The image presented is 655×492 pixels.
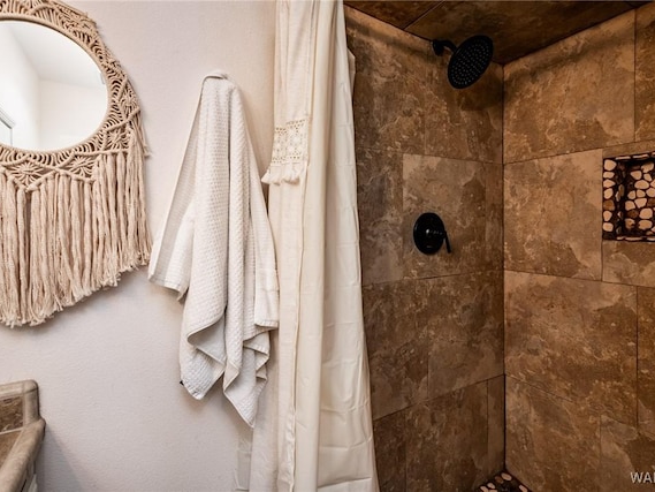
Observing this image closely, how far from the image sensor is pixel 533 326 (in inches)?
52.7

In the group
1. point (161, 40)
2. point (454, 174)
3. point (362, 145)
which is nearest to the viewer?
point (161, 40)

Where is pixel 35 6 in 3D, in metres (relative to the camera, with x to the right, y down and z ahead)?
(-0.63, -0.52, 0.69)

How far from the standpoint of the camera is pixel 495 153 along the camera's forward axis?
4.62 feet

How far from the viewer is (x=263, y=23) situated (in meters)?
0.96

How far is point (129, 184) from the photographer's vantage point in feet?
2.56

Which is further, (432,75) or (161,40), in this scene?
(432,75)

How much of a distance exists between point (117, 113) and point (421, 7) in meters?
0.95

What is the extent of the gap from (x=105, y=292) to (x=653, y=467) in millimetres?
1700

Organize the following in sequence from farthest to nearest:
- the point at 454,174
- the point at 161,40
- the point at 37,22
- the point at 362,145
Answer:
the point at 454,174 → the point at 362,145 → the point at 161,40 → the point at 37,22

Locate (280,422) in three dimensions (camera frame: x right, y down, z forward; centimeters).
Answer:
(-12, 45, 81)

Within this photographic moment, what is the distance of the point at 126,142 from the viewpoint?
78 centimetres

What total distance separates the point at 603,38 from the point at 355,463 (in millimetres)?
1585

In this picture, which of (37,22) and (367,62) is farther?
(367,62)

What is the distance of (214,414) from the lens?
0.92 meters

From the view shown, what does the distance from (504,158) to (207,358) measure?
1427 millimetres

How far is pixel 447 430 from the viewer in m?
1.28

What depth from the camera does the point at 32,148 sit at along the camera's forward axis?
0.70m

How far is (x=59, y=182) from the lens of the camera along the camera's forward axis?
0.71 m

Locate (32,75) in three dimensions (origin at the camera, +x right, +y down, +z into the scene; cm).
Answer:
(-65, -38, 71)

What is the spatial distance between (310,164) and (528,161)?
107cm

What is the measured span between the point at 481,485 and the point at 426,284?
0.96 metres
